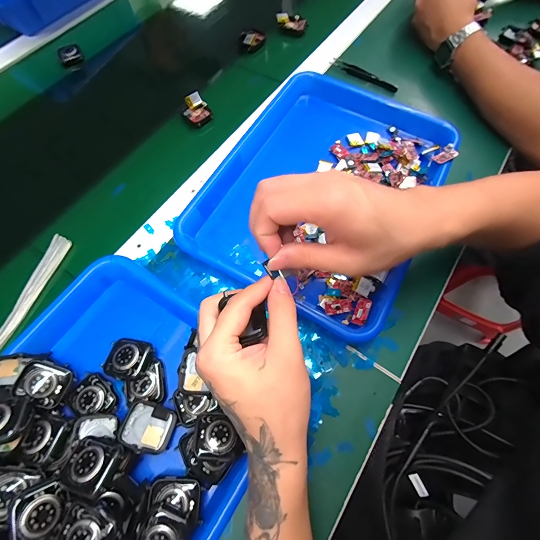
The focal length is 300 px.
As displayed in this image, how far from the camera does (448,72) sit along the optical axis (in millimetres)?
459

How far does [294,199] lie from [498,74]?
0.42 m

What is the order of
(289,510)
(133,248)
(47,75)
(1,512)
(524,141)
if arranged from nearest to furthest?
(289,510), (1,512), (133,248), (524,141), (47,75)

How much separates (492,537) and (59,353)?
0.42 m

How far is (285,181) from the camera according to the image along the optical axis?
0.21 metres

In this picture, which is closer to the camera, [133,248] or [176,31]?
[133,248]

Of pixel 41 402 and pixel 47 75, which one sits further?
pixel 47 75

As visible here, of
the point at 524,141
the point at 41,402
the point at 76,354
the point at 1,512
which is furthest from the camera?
the point at 524,141

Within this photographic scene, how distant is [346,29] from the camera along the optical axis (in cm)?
107.4

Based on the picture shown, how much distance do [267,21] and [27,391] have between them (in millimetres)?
620

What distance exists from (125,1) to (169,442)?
31.12 inches

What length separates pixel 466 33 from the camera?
43.2 centimetres

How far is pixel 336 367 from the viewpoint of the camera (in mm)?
306

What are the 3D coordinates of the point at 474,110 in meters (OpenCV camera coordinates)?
(0.306, -0.238, 0.442)

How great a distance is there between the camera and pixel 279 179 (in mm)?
215

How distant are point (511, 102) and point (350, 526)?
0.57 meters

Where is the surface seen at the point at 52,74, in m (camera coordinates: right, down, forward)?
(-0.441, -0.398, 0.601)

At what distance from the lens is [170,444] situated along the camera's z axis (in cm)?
27.1

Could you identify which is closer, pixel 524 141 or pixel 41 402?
pixel 41 402

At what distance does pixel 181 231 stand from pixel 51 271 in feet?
0.51

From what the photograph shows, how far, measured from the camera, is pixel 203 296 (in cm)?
33.1

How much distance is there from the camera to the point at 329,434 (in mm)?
281

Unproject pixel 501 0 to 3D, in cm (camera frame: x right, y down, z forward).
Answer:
(44.8, -52.1, 57.3)
